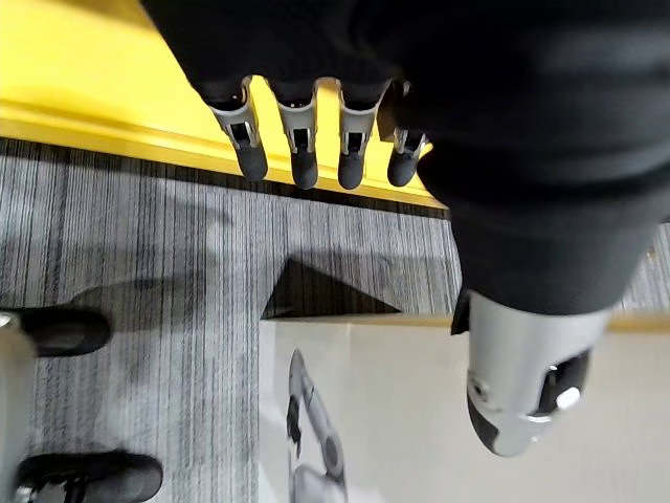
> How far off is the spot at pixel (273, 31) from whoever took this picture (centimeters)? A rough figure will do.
About 7 centimeters.
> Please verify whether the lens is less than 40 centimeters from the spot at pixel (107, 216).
No.
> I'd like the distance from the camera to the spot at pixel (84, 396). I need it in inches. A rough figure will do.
About 18 inches.
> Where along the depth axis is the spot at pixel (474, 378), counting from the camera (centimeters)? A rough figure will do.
About 10 centimeters.
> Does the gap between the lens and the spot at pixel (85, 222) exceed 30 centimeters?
Yes.
